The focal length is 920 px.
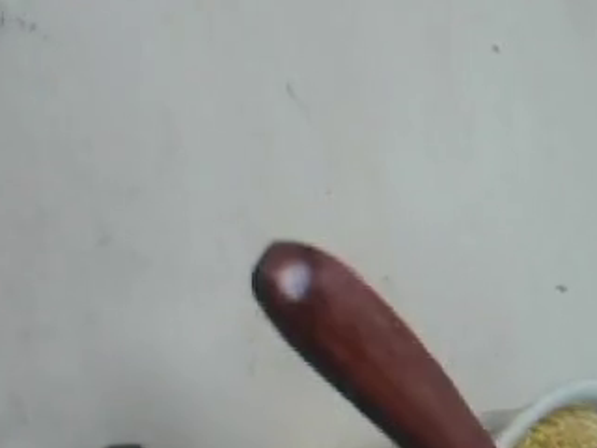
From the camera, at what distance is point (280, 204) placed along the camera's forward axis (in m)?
0.20

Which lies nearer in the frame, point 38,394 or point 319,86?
point 38,394

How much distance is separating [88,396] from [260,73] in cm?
7.4

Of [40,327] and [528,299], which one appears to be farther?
[528,299]

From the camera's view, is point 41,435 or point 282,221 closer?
point 41,435

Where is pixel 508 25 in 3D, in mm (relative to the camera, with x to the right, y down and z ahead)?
(61, -57, 265)

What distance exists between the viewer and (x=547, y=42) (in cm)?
28.1

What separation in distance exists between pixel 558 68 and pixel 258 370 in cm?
15.4

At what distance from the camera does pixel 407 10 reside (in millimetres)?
229

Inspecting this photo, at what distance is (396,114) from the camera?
22.6 centimetres

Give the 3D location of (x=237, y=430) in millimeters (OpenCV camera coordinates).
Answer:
(-12, 42, 188)

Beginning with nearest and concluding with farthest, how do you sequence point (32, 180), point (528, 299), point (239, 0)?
point (32, 180) < point (239, 0) < point (528, 299)

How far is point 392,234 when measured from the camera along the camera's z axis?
22.6cm

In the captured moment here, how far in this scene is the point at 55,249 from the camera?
0.518 feet

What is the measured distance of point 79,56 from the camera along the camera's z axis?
0.16 metres

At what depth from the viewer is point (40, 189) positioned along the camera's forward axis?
0.16m

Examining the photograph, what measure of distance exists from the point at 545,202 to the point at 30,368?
0.587 feet

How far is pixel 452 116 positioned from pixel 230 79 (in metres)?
0.08

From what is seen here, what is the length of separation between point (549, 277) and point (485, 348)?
0.04 m

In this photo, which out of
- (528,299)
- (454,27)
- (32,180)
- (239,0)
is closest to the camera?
(32,180)

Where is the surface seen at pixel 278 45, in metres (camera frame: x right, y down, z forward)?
(-0.004, -0.038, 0.197)

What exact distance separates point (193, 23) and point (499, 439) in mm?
97

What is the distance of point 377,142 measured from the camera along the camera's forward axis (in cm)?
22.1
